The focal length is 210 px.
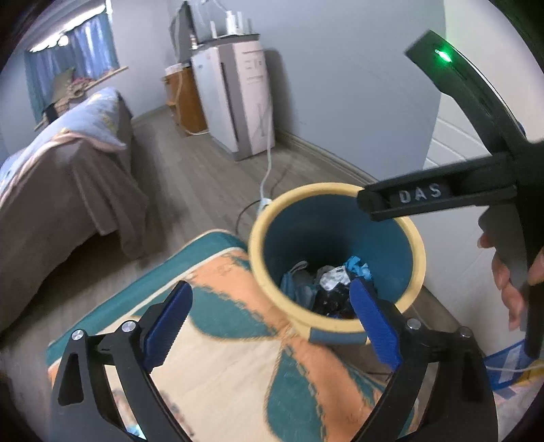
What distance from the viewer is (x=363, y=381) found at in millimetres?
176

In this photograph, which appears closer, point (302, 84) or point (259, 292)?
point (259, 292)

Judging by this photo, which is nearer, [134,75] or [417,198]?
[417,198]

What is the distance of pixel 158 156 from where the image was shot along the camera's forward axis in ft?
3.880

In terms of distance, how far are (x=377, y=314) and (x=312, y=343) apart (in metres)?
0.169

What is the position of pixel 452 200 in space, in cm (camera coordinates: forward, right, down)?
(7.2, 8.5, -1.2)

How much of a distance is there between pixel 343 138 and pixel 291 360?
0.733 m

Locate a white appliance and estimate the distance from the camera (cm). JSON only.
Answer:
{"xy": [238, 102], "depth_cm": 78.6}

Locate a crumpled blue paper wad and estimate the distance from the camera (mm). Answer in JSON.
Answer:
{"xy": [357, 265], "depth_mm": 414}

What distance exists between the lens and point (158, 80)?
6.824ft

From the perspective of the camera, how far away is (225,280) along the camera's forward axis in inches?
11.30

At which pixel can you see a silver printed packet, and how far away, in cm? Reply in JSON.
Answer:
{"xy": [331, 277], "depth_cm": 40.3}

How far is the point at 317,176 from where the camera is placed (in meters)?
0.836

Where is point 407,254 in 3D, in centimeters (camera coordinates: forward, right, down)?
(27.8, 21.2, 4.7)

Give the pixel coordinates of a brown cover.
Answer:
(61, 190)

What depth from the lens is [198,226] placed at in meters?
0.708

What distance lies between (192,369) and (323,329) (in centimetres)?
17.1

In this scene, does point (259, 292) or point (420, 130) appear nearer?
point (259, 292)

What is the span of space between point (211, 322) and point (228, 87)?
0.850 metres

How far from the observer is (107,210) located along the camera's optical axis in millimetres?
504

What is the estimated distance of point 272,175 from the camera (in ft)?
2.848
